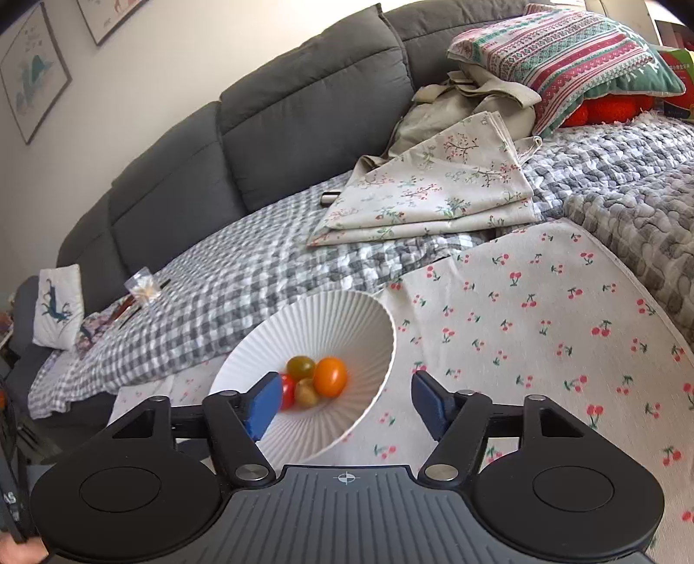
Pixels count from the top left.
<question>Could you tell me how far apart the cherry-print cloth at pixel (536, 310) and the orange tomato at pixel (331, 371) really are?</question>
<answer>0.191 m.</answer>
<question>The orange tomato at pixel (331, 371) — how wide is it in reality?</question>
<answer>0.031 m.</answer>
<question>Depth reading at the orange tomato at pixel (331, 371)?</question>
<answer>0.286 m.</answer>
